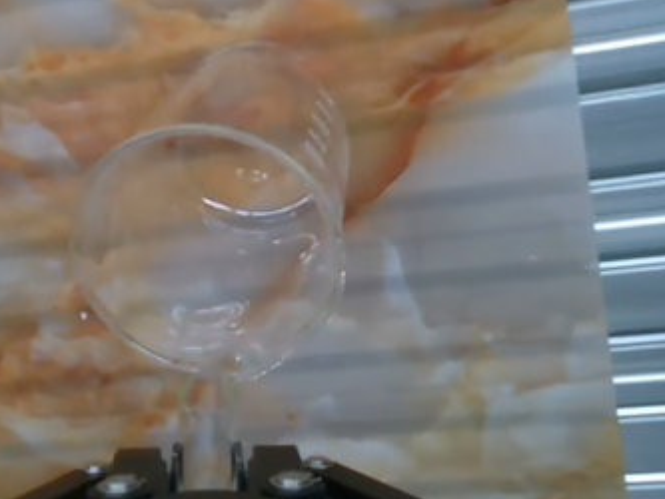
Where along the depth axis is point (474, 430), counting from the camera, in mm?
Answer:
~465 mm.
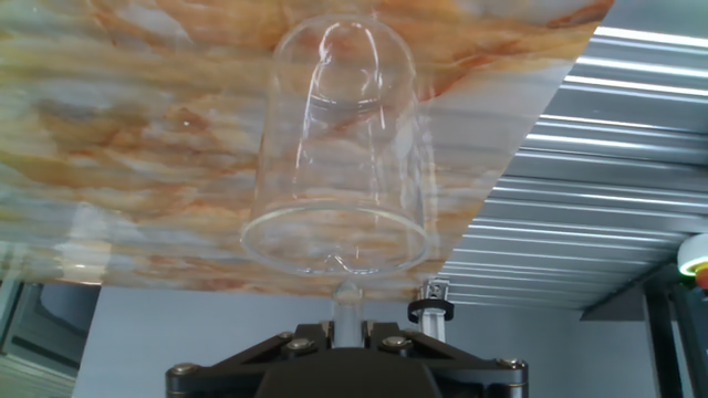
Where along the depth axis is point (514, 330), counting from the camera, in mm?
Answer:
~829 mm.
